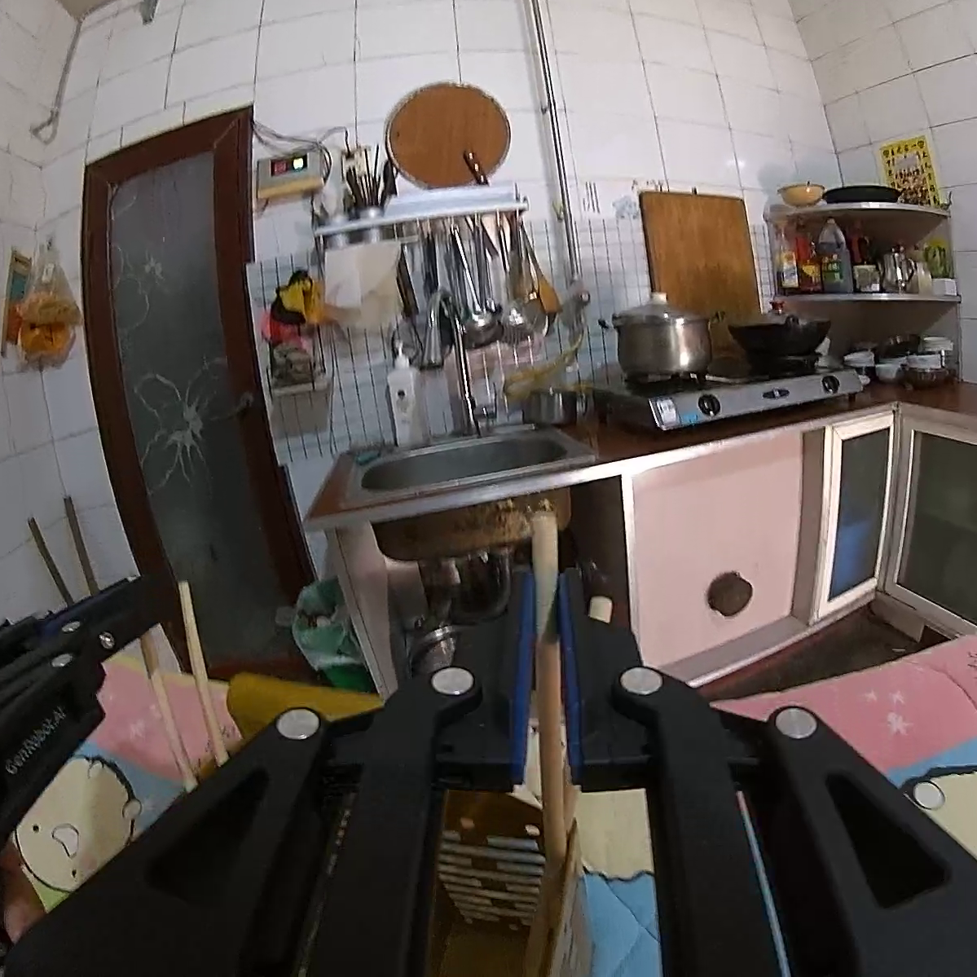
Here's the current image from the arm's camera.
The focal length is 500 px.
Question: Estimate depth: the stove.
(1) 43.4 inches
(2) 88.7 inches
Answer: 1

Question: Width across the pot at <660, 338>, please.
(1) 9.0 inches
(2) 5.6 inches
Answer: 1

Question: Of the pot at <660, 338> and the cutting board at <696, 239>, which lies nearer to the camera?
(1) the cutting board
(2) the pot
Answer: 2

